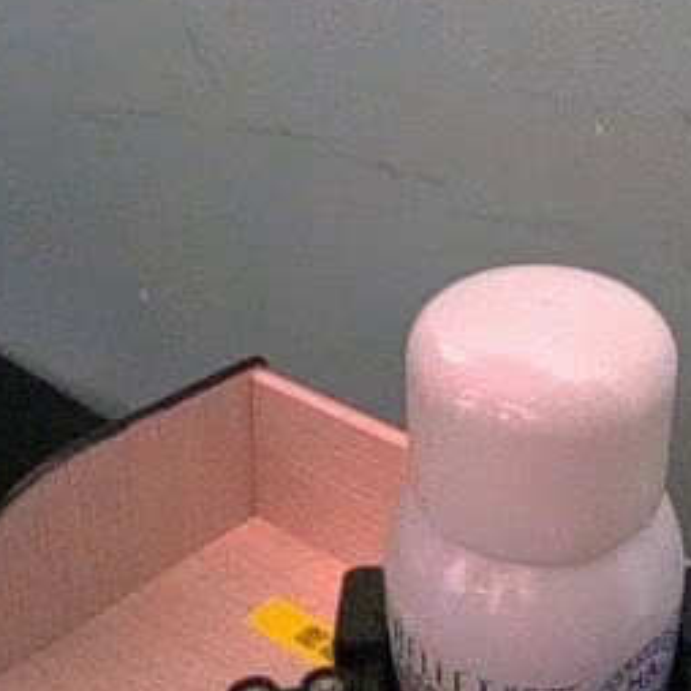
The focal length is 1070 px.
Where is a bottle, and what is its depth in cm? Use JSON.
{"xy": [531, 564], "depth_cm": 12.8}
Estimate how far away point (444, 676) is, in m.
0.135
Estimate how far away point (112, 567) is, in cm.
30.7
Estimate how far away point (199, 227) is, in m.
0.475
